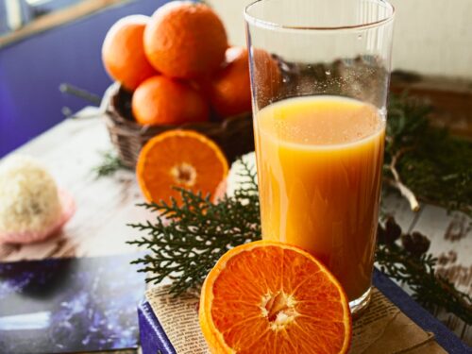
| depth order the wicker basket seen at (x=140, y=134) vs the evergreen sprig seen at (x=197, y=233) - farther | The wicker basket. |
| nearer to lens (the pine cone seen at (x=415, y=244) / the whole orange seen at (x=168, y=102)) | The pine cone. |
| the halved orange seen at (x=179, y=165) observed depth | 68.0 cm. |
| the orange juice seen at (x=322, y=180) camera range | 49.5 cm. |
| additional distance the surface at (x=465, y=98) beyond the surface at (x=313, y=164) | 35.8 cm. |
